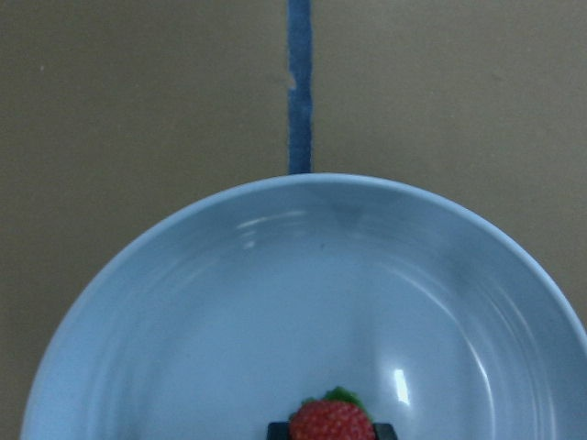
Q1. Answer this for the image: the spot at pixel (57, 370) closer to the camera than the spot at pixel (442, 112)? Answer yes or no.
A1. yes

Q2. Not the pixel distance, the real one: how far is the spot at pixel (524, 231) from the spot at pixel (442, 112) in cm? Leave out the unit.
A2. 5.7

Q3. Can you measure the spot at pixel (461, 228) to the spot at pixel (5, 266) in cm? Leave out the unit.
A3. 17.1

Q4. Depth to the spot at pixel (5, 266), please. (Unit: cm) Leave out the unit.
A4. 16.1

Q5. Need depth of the spot at pixel (461, 228) from the camera. (Unit: cm) Leave out the unit.
A5. 15.2

Q6. In the actual world, the spot at pixel (23, 74) is how far from the spot at pixel (57, 370) in cm? Leave out the unit.
A6. 11.1

